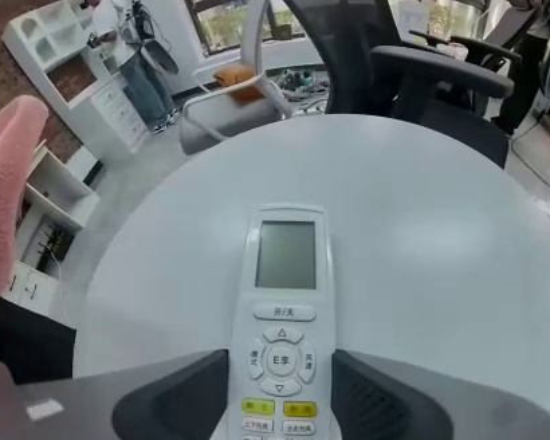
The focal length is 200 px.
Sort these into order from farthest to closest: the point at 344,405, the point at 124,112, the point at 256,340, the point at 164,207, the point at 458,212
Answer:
the point at 124,112
the point at 164,207
the point at 458,212
the point at 256,340
the point at 344,405

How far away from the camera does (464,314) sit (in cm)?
9.0

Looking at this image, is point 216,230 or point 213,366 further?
point 216,230

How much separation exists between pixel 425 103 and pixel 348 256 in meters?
0.40

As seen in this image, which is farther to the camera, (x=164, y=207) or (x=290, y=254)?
(x=164, y=207)

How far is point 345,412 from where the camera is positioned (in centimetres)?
6.0

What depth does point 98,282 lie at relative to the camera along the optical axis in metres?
0.17

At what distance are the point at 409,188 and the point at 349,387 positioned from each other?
159 millimetres

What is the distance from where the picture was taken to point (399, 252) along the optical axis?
127 millimetres

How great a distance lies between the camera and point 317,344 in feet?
0.28

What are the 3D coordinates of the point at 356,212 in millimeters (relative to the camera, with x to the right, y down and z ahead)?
(64, -7, 155)

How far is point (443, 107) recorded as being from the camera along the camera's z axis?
61.3 centimetres

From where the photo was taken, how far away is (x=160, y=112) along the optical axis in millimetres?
2136

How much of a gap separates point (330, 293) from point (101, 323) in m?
0.21

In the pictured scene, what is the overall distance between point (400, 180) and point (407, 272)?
0.09 m

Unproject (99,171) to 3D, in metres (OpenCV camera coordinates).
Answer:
(-2.120, -0.671, 2.063)

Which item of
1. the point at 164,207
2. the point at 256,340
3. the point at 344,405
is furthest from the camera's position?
the point at 164,207

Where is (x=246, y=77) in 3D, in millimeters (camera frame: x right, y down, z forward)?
(-123, -608, 792)

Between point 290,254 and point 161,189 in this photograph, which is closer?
point 290,254

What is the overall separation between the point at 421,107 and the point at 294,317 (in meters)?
0.46

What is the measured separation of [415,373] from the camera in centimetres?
5.0

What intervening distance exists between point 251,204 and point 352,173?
96 mm

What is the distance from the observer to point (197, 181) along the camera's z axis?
223 mm
